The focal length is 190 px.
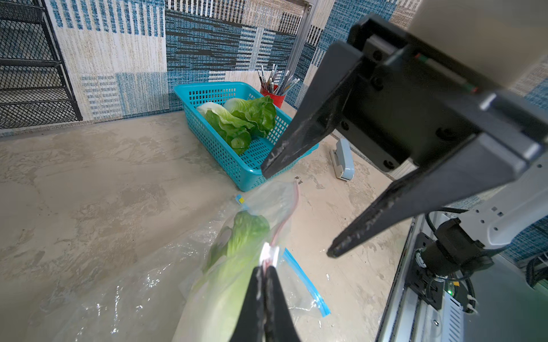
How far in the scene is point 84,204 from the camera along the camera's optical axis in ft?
1.089

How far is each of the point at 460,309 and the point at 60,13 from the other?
0.978 metres

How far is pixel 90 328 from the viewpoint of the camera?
0.237m

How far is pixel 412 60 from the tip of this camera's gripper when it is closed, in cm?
12.8

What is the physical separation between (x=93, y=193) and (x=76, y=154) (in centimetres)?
11.0

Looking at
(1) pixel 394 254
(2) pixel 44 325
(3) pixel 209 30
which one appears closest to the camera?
(2) pixel 44 325

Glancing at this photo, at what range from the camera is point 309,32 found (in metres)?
0.780

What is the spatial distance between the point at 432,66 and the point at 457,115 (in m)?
0.026

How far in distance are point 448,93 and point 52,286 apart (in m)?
0.440

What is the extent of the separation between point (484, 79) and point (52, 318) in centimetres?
44.1

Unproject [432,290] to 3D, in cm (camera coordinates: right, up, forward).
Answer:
(35.7, -25.0, 40.7)

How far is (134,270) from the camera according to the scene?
29.0cm

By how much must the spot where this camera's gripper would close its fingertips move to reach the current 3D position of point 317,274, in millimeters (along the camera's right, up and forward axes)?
(102, -148, 276)

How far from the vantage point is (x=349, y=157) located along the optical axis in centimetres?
60.6

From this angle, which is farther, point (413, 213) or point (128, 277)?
point (128, 277)

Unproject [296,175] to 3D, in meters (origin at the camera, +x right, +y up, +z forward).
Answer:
(0.091, -0.025, 0.558)

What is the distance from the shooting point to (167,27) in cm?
48.6

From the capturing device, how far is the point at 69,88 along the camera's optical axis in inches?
16.57

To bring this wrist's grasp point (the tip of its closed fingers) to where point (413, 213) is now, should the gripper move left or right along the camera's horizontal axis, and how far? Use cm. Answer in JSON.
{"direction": "right", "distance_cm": 7.6}

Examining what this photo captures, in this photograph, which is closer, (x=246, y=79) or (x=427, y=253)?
(x=427, y=253)

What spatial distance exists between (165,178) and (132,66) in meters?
0.295

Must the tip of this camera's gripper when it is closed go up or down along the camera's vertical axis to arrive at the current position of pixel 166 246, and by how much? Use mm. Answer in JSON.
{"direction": "down", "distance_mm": 79}

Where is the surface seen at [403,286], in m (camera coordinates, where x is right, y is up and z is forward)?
(0.297, -0.243, 0.410)

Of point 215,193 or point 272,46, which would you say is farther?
point 272,46

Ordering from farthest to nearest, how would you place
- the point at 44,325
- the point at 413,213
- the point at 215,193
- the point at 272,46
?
1. the point at 272,46
2. the point at 215,193
3. the point at 44,325
4. the point at 413,213

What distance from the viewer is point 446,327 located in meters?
0.374

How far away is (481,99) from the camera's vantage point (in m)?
0.088
